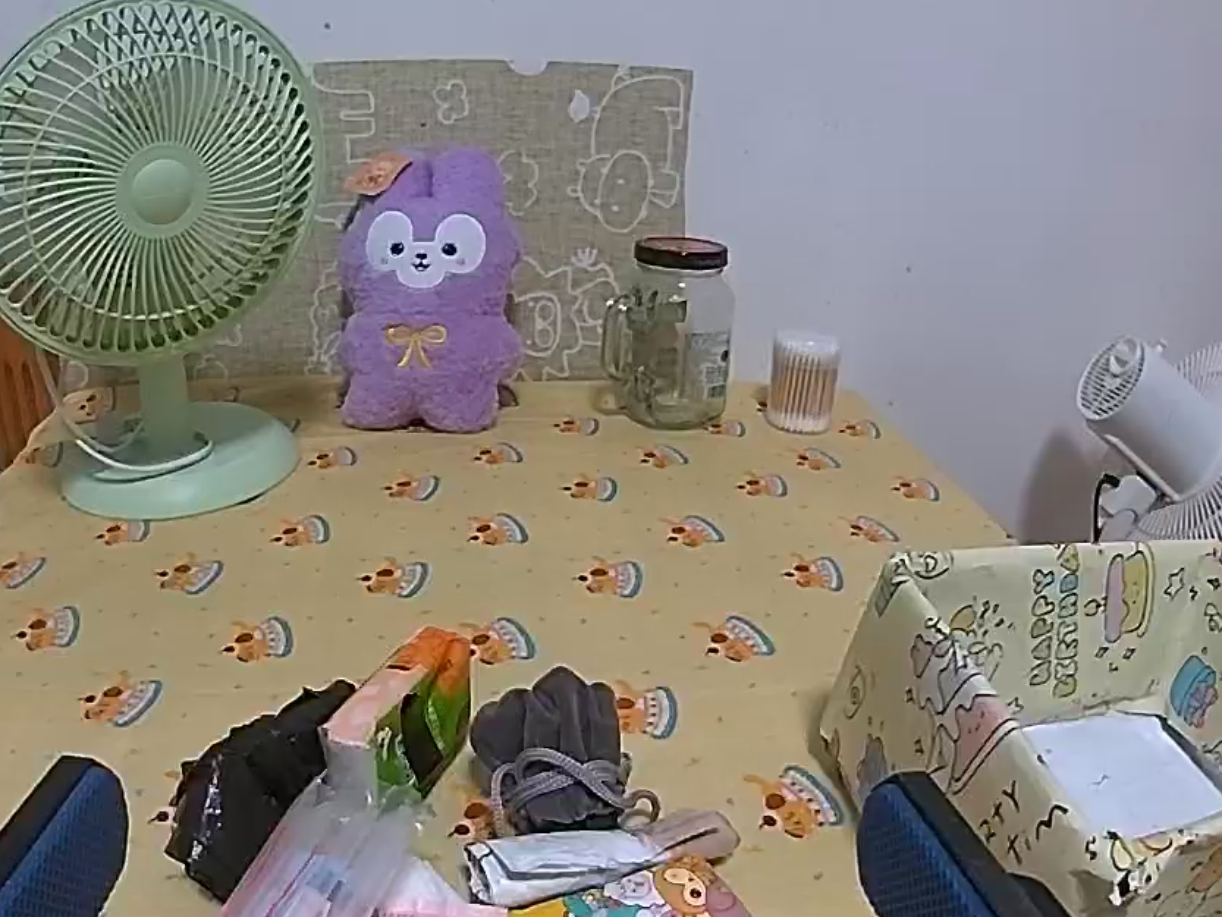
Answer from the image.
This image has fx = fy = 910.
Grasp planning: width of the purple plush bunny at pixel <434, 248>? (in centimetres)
12.6 centimetres

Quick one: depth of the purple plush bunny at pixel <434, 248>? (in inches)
25.9 inches

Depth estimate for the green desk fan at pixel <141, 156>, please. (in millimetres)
423 millimetres

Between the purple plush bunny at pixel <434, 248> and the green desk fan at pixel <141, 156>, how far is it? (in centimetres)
27.4 centimetres

